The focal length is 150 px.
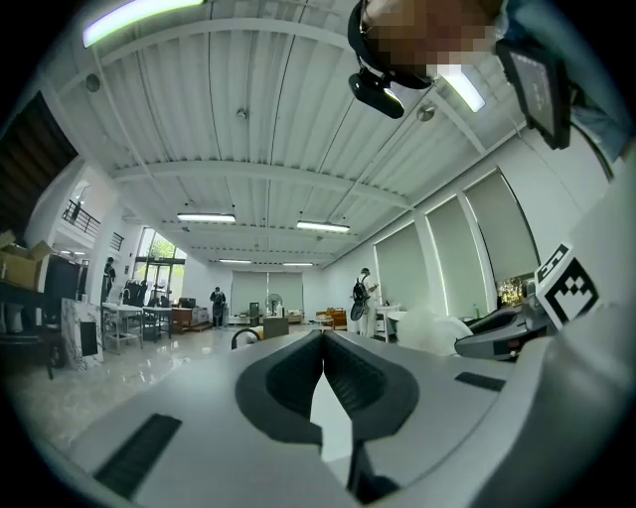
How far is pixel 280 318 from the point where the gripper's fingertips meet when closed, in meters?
2.857

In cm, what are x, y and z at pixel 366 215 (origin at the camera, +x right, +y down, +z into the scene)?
(108.6, -97.0, 345.0)

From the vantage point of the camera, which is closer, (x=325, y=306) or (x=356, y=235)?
(x=356, y=235)

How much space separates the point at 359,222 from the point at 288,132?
2724 mm

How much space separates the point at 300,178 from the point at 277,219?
1565mm

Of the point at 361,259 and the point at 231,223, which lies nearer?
the point at 231,223

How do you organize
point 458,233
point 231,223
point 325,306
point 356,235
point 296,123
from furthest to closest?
1. point 325,306
2. point 356,235
3. point 231,223
4. point 458,233
5. point 296,123

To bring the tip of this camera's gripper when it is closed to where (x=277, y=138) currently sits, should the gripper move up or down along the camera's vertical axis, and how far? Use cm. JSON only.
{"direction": "up", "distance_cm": 154.7}

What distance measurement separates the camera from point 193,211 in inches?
106.26

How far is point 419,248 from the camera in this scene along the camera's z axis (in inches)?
114.58

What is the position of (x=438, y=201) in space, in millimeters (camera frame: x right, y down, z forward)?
(2278, -1054, 2379)

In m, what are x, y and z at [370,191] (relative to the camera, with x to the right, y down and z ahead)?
(0.868, -1.134, 2.458)

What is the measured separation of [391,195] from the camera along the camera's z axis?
2.631 m

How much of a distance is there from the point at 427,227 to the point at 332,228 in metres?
2.001

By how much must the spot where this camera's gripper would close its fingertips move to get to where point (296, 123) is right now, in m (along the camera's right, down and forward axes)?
(-0.290, -1.612, 1.302)

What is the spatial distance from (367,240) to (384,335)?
2722mm

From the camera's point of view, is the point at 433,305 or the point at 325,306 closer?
the point at 433,305

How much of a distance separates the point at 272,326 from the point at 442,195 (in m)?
4.011

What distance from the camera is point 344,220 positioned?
3673 mm

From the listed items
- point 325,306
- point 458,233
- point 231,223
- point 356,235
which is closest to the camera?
point 458,233

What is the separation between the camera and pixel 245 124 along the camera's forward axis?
1322 mm

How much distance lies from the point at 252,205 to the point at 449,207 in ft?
12.623

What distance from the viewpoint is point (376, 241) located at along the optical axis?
13.613 feet

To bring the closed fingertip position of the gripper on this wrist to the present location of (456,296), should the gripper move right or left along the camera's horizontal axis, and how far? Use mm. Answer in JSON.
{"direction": "right", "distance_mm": 2406}

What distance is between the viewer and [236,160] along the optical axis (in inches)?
70.42

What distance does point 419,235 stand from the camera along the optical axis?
280.8 centimetres

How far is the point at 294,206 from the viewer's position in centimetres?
298.8
